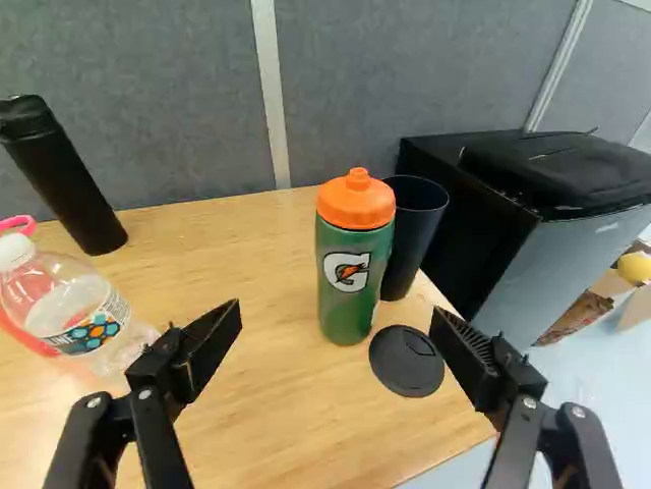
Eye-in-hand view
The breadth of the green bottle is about 6.8cm.
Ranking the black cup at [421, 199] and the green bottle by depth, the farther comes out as the black cup.
